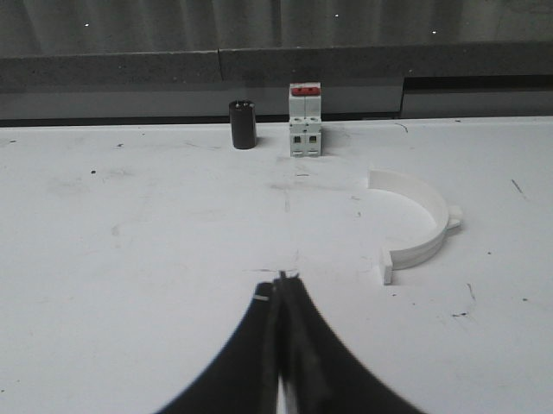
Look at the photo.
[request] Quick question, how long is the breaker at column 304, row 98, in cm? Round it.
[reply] 8 centimeters
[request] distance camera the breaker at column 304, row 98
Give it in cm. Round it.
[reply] 46 centimeters
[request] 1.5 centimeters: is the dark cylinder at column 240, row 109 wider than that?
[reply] yes
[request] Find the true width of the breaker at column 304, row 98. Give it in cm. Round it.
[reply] 3 centimeters
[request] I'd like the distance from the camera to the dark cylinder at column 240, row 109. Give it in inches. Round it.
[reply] 19 inches
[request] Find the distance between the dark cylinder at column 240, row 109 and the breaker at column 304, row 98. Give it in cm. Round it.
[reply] 8 centimeters
